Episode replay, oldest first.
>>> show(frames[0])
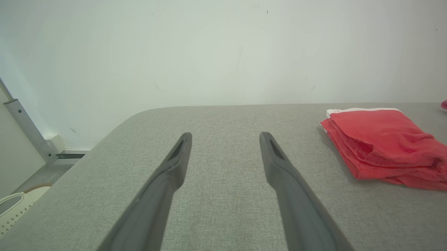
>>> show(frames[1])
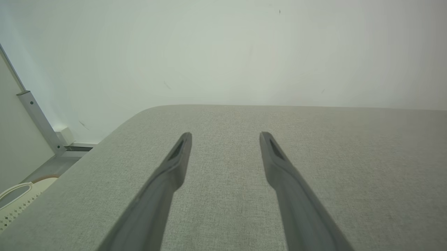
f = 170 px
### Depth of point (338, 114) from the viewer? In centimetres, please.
around 40 cm

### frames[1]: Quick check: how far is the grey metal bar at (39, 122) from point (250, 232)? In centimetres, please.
around 110 cm

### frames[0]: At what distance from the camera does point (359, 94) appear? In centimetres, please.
around 62 cm

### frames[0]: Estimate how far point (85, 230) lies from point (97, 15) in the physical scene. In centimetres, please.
around 67 cm

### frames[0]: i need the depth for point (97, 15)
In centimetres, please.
around 54 cm

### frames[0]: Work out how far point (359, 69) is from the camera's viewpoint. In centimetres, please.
around 58 cm

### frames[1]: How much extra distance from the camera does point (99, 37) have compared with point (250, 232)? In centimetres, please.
around 40 cm

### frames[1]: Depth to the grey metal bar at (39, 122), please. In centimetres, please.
around 76 cm

